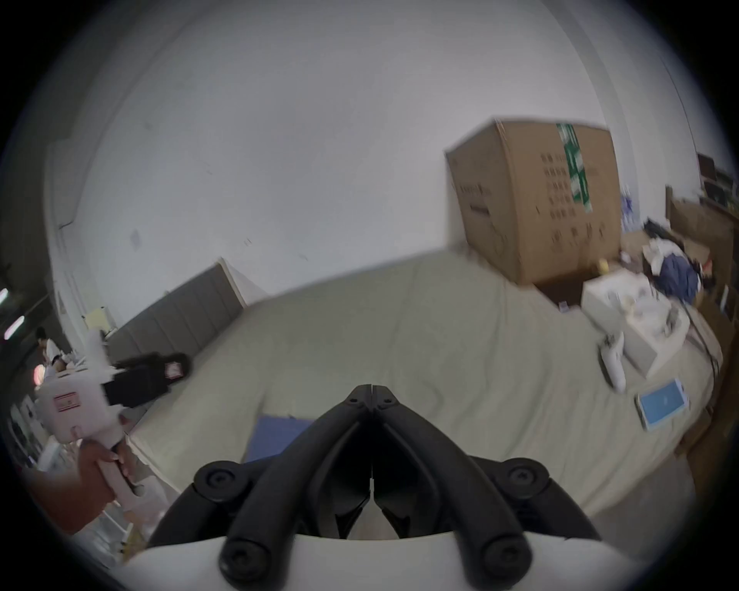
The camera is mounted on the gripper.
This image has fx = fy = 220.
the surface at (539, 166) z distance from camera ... 414 millimetres.
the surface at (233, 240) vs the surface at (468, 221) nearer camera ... The surface at (468, 221).
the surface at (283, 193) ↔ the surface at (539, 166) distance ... 1195 millimetres.
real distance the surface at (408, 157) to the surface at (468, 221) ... 447 millimetres.
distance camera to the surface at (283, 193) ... 1092 millimetres.
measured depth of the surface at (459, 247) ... 1087 millimetres.
